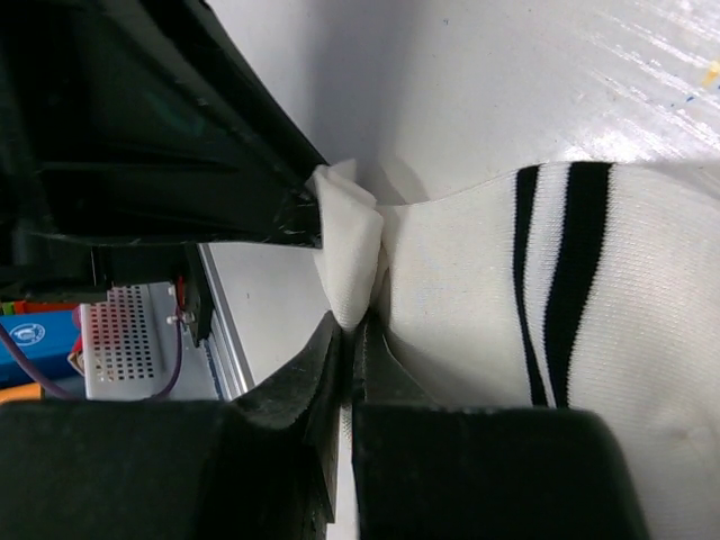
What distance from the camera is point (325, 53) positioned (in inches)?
6.42

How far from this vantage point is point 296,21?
0.182m

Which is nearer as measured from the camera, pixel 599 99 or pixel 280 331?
pixel 599 99

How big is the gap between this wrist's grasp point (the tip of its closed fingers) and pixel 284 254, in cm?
8.4

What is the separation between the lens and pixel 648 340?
0.073m

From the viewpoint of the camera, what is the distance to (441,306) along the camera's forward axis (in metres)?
0.116

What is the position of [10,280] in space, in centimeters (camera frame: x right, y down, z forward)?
(-26.6, 1.0, 32.4)

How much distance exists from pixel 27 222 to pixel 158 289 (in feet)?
2.344

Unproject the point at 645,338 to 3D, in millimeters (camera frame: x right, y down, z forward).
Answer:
(46, 12, 74)

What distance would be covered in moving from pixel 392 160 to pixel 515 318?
0.208 feet

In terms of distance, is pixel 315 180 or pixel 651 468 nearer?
pixel 651 468

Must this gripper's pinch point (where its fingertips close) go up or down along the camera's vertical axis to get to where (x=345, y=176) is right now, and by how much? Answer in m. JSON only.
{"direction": "up", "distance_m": 0.047}

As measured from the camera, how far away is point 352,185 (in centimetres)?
13.6

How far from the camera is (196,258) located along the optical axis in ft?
1.272

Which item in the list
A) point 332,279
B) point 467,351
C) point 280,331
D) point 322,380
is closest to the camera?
point 322,380

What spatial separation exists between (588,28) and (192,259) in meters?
0.366

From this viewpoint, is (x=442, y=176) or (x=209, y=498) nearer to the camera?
(x=209, y=498)

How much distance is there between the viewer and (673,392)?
0.071 metres

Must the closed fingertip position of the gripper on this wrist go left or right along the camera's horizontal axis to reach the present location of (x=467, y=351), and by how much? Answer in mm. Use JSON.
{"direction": "right", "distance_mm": 30}

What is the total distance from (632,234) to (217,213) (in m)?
0.110

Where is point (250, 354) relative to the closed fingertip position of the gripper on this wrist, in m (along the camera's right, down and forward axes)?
(-0.073, 0.039, 0.143)

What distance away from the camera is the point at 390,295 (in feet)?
0.433

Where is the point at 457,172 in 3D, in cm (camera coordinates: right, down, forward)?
(2.2, -2.4, 11.2)

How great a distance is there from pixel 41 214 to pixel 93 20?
5.3 centimetres

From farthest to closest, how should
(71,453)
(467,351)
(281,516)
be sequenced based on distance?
(467,351) → (281,516) → (71,453)

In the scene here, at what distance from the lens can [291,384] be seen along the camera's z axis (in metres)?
0.086

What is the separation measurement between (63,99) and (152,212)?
1.43 inches
